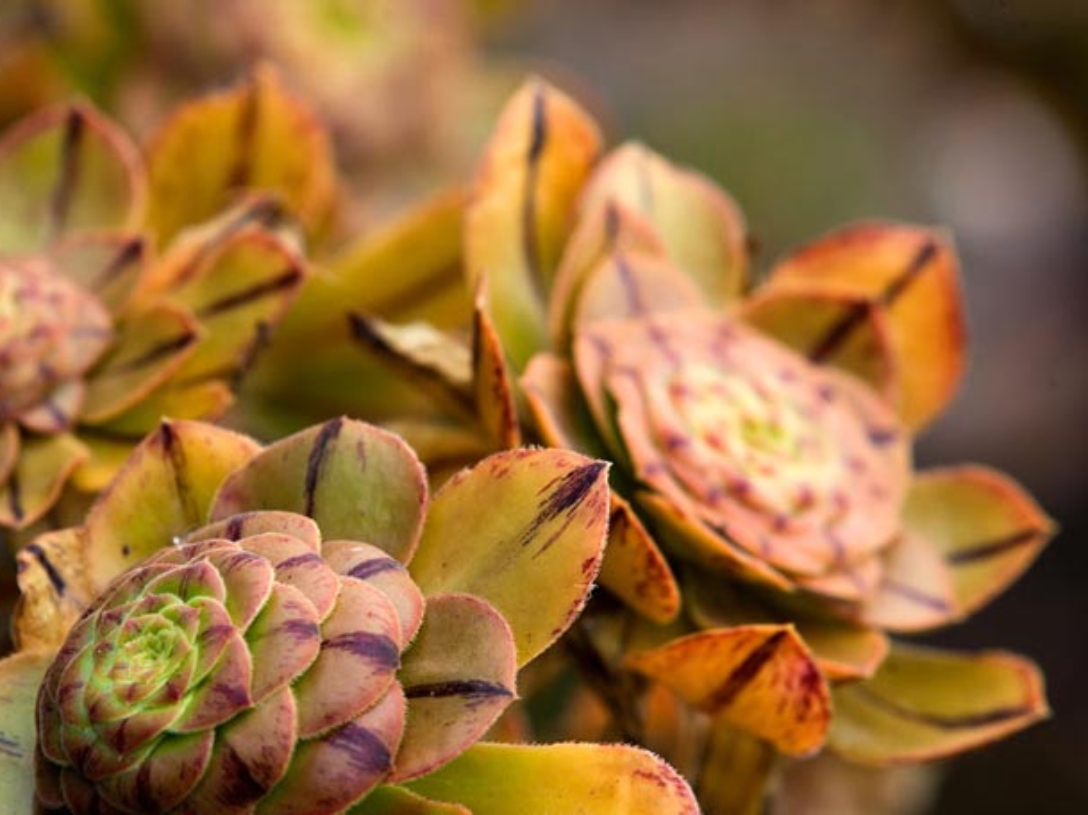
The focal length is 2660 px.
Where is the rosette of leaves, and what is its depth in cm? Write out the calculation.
Position in the image: (753, 453)
Endpoints: (527, 88), (945, 753)
Size in the image = sqrt((945 - 527)^2 + (753 - 88)^2) = 785 px
Actual size: about 8.6 cm
Distance from the camera = focal length * actual size / size in the image = 2660 * 8.6 / 785 = 29.1 cm
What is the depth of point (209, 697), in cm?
23.8
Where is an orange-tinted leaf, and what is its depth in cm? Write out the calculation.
Position in the image: (527, 211)
Endpoints: (513, 365), (549, 86)
Size in the image = sqrt((549 - 513)^2 + (365 - 86)^2) = 281 px
Actual size: about 3.2 cm
Distance from the camera = focal length * actual size / size in the image = 2660 * 3.2 / 281 = 30.3 cm
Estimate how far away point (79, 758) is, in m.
0.243
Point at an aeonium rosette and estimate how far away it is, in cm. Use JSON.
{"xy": [308, 726], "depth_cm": 23.9}
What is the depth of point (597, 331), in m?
0.287
